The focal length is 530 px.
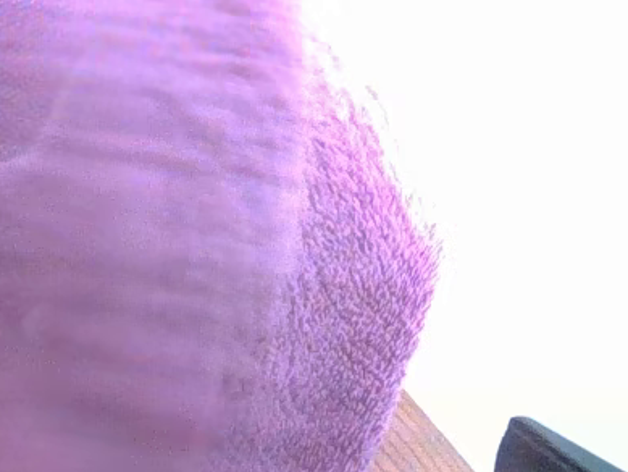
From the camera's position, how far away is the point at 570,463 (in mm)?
78

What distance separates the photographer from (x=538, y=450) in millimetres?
85

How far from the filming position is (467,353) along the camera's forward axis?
0.324 meters

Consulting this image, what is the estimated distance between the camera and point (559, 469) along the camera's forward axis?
79 mm

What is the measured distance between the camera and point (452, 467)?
1.092ft

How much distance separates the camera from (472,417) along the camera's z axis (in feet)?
1.078
